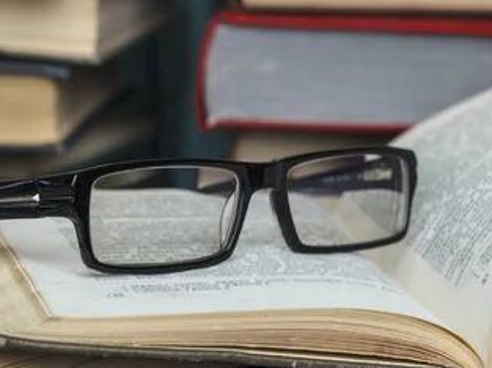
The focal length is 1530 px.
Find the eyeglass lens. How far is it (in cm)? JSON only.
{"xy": [161, 214], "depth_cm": 58.7}
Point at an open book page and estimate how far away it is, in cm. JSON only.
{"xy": [206, 285], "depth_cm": 51.2}
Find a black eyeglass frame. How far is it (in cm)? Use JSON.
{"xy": [80, 198], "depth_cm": 52.3}
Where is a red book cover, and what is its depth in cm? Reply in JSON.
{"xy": [390, 24], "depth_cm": 67.2}
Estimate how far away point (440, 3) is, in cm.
68.1
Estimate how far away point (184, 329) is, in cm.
47.9
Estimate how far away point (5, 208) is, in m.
0.519
